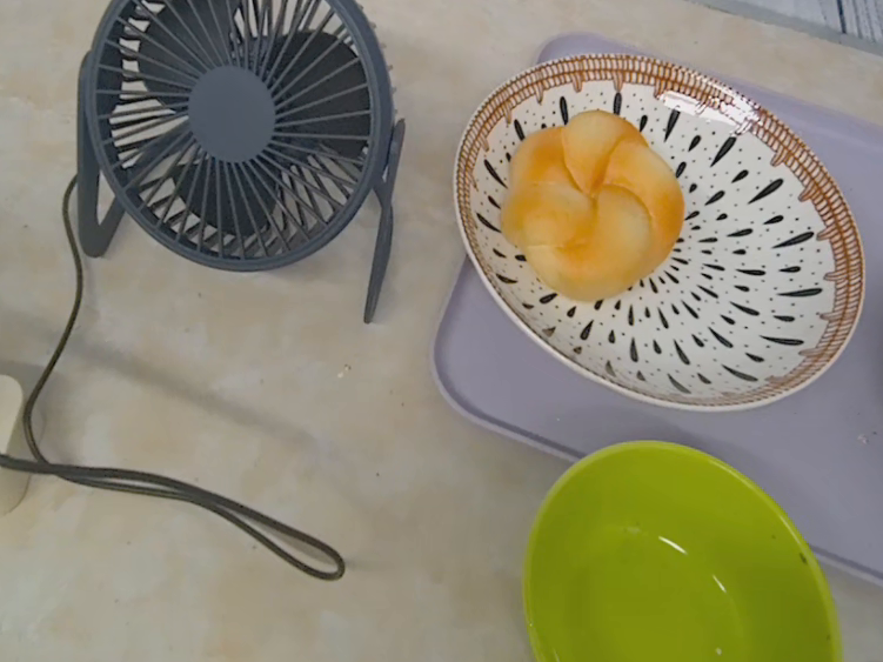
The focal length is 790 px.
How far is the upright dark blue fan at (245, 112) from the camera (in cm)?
32.3
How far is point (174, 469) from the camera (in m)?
0.328
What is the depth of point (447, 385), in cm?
35.7
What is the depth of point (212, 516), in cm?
31.9
